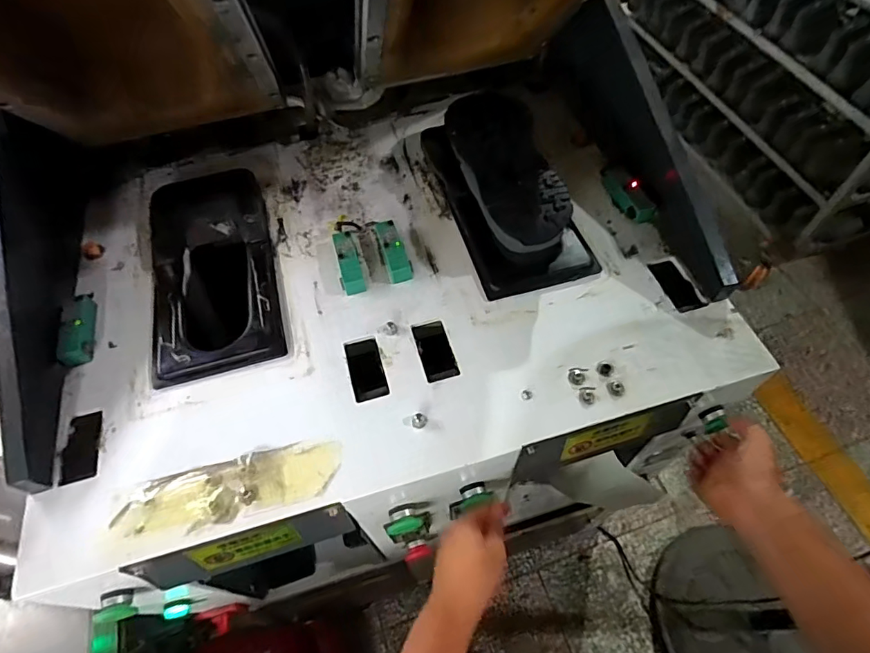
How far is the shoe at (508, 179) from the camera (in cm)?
62.0
